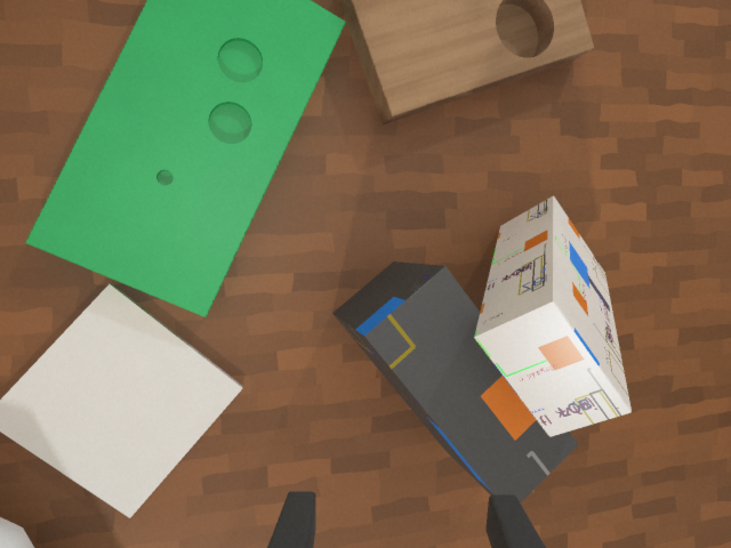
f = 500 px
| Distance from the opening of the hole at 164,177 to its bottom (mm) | 3 mm |
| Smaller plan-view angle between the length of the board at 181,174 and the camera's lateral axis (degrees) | 65° |
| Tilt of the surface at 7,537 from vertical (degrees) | 4° |
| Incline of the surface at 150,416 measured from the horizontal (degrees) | 0° |
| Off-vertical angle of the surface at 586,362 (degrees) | 50° |
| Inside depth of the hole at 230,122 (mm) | 4 mm |
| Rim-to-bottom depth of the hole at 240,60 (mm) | 3 mm |
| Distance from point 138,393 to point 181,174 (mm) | 114 mm |
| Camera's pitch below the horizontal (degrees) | 76° |
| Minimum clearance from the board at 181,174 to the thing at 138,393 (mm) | 4 mm |
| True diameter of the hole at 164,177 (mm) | 8 mm |
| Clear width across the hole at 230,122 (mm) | 21 mm |
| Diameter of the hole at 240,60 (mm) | 22 mm |
